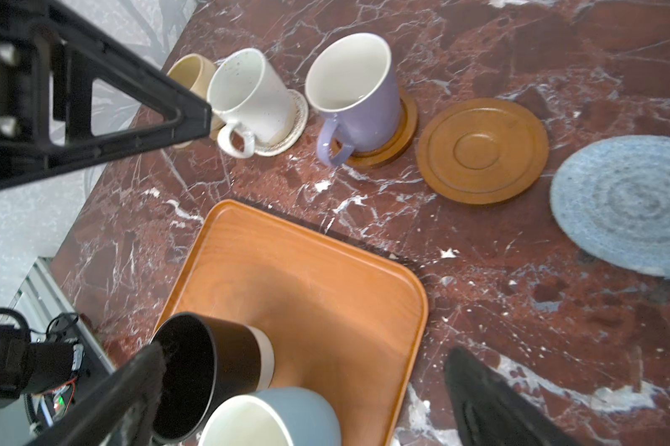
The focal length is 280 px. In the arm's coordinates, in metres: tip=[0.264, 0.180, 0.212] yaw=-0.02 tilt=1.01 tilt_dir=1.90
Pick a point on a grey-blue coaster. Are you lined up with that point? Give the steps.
Grey-blue coaster: pixel (632, 188)
Spot straight below the gripper: (401, 348)
Error right in the image ≈ 0.190 m
Error up in the image ≈ 0.104 m
Image right, in the arm's axes = (cos(yaw), sin(yaw)) = (cos(-0.02), sin(-0.02)) = (1.000, -0.020)
Image up, in the arm's axes = (-sin(yaw), cos(yaw)) = (0.020, 1.000)
Move = error right × image right + error up × image up = 0.190 × (1.000, -0.020) + 0.104 × (0.020, 1.000) = (0.192, 0.100) m
New position = tip + move = (0.264, 0.180) + (0.192, 0.100) = (0.456, 0.280) m
Length of the move = √(0.192² + 0.100²) = 0.216 m
Lined up (within 0.02 m)? 0.216 ≥ 0.02, so no
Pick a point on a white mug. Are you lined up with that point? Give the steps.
White mug: pixel (257, 122)
Spot straight below the gripper: (401, 348)
Error right in the image ≈ -0.124 m
Error up in the image ≈ 0.237 m
Image right, in the arm's axes = (cos(yaw), sin(yaw)) = (cos(-0.02), sin(-0.02)) = (1.000, -0.020)
Image up, in the arm's axes = (-sin(yaw), cos(yaw)) = (0.020, 1.000)
Move = error right × image right + error up × image up = -0.124 × (1.000, -0.020) + 0.237 × (0.020, 1.000) = (-0.119, 0.239) m
New position = tip + move = (0.264, 0.180) + (-0.119, 0.239) = (0.145, 0.419) m
Length of the move = √((-0.119)² + 0.239²) = 0.267 m
Lined up (within 0.02 m)? 0.267 ≥ 0.02, so no
